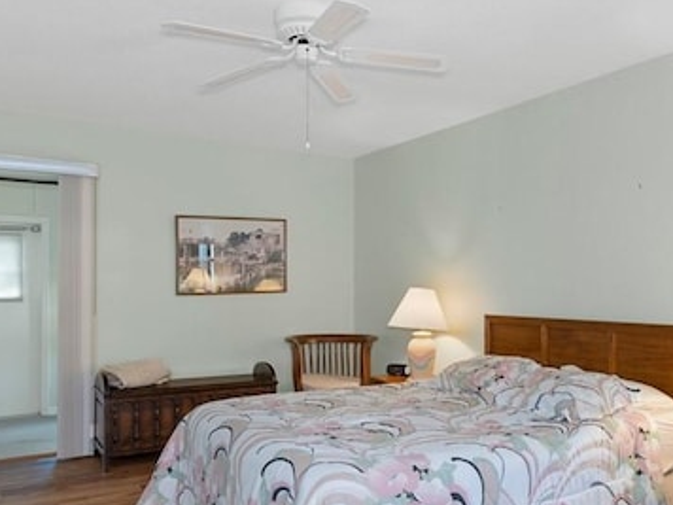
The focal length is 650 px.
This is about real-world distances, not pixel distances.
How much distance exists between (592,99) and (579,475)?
2.23 meters

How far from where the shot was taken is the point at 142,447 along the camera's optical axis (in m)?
4.74

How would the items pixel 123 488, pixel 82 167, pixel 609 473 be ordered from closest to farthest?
pixel 609 473, pixel 123 488, pixel 82 167

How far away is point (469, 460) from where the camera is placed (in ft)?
7.72

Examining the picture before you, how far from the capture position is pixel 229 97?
14.2 feet

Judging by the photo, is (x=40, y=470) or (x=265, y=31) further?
(x=40, y=470)

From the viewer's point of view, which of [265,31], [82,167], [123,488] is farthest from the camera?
[82,167]

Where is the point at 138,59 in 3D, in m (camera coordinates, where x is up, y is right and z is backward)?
(1.01, -1.03, -3.67)

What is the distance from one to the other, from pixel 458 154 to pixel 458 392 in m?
1.97

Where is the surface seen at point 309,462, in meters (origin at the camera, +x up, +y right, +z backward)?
(-0.74, -0.09, -2.24)

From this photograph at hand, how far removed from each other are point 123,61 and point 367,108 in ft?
5.13

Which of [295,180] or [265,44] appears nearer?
[265,44]

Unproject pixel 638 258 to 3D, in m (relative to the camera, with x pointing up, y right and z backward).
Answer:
(-0.03, 1.65, -3.40)

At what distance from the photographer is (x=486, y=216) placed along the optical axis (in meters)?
4.50

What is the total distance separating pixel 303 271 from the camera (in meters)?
5.89

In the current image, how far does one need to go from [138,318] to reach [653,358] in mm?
3791

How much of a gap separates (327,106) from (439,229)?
1256 mm

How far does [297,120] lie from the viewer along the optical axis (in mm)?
4836

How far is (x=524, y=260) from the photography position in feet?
13.6

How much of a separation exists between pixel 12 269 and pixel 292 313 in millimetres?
2883

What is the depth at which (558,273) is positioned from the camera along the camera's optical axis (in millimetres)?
3876

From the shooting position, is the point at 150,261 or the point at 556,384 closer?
the point at 556,384

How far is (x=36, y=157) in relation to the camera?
490cm
